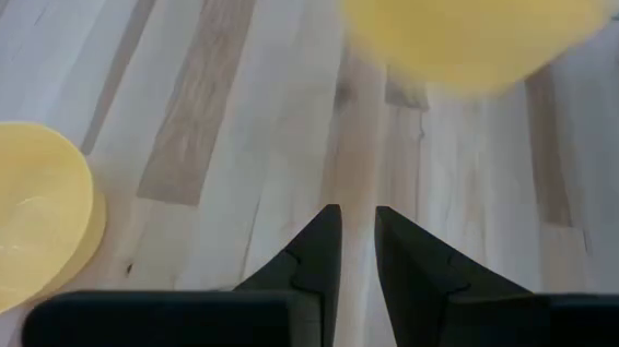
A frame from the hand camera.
Q: How far must you still advance to be level with the yellow bowl at pixel (39, 204)?
A: 12.8cm.
Q: Looking down from my wrist, is the yellow bowl at pixel (39, 204) off to my left? Yes or no?
A: Yes.
